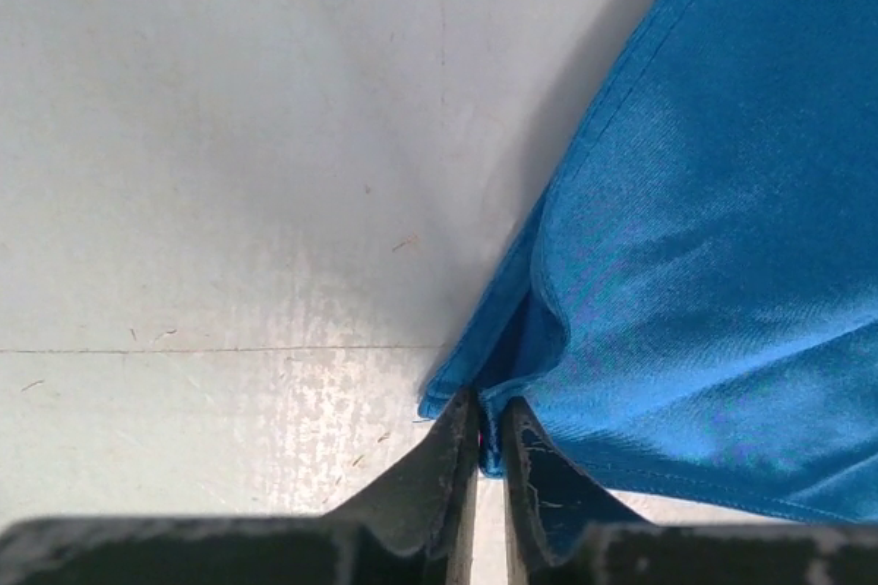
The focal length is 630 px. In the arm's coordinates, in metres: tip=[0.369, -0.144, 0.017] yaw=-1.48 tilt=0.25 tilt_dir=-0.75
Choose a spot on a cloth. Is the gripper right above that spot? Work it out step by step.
Cloth: at (793, 325)
Spot straight below the gripper: (491, 406)
Error right in the picture ≈ 0.074 m
Error up in the picture ≈ 0.012 m
Picture right, in the arm's axes = (cos(yaw), sin(yaw)) = (cos(-1.48), sin(-1.48)) = (0.091, -0.996)
Picture up, in the arm's axes = (-sin(yaw), cos(yaw)) = (0.996, 0.091)
Move = error right × picture right + error up × picture up = 0.074 × (0.091, -0.996) + 0.012 × (0.996, 0.091) = (0.019, -0.073) m
New position = tip + move = (0.369, -0.144) + (0.019, -0.073) = (0.388, -0.217) m
Distance to move = √(0.019² + (-0.073)²) = 0.075 m
Lined up (within 0.02 m)? 0.075 ≥ 0.02, so no
